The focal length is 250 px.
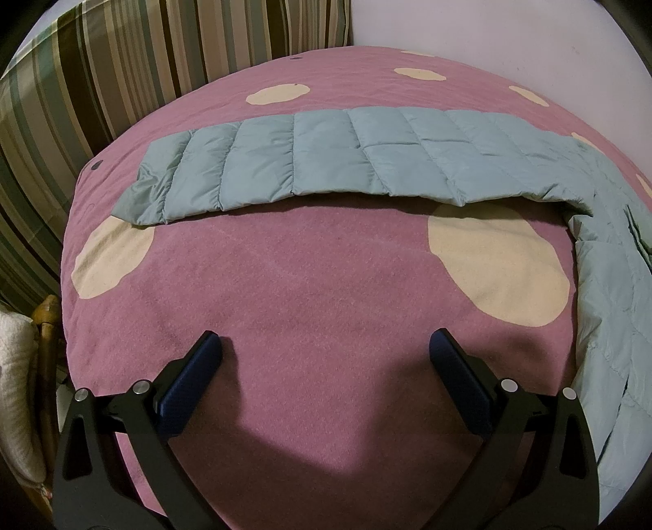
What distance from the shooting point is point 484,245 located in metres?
0.133

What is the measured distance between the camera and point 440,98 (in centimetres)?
28.7

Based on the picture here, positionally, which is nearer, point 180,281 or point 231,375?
point 231,375

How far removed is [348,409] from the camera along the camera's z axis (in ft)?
0.298

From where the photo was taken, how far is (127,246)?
0.493ft

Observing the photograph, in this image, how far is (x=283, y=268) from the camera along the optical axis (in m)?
0.132

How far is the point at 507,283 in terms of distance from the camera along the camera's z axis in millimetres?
117

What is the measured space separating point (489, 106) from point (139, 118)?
0.796 metres

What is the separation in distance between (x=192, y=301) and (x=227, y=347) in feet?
0.114

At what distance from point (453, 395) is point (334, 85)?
16.63 inches

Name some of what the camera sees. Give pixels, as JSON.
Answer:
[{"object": "pale wall", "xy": [489, 27]}, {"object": "white cloth", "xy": [25, 366]}]

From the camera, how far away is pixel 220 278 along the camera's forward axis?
12.9cm

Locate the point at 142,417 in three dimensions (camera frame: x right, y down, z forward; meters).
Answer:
(-0.054, 0.045, 0.047)

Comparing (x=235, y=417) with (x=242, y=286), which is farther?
(x=242, y=286)

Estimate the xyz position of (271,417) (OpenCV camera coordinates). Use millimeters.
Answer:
(-23, 64, 89)

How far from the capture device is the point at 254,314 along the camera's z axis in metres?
0.117

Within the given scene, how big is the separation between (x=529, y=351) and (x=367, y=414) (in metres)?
0.091

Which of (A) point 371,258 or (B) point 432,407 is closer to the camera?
(B) point 432,407
